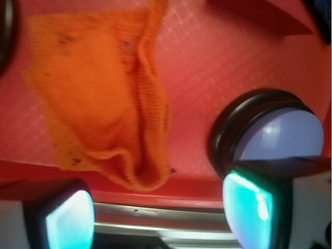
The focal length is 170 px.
1. From this vantage point, how far off is the point at [17, 49]?
100 millimetres.
2. Note to self: check how much farther the point at [191, 97] is from the camera than the rag near [104, 92].
32 millimetres.
3. If I drew a straight line from the lavender button near [280, 134] to the point at [119, 105], how long would it be?
102 millimetres.
4. How much distance separates the camera from the lavender button near [280, 134]?
106 millimetres.
5. Which is at less depth: the point at [123, 210] or the point at [153, 128]?
The point at [153, 128].
